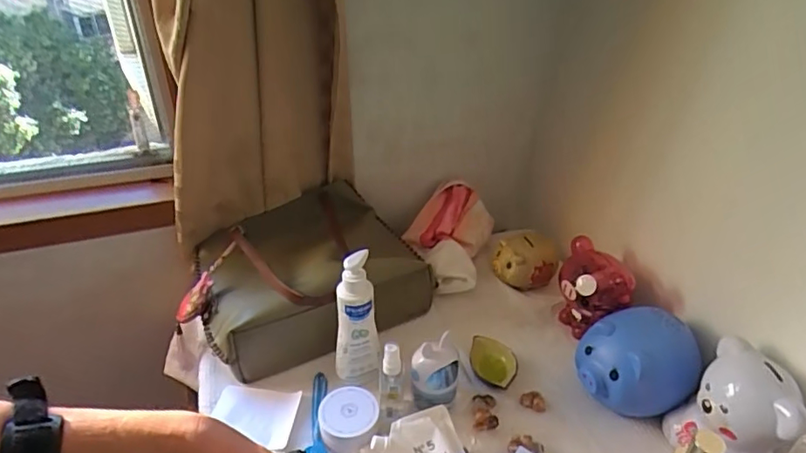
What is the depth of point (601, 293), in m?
0.821
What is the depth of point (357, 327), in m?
0.736
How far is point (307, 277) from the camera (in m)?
0.831
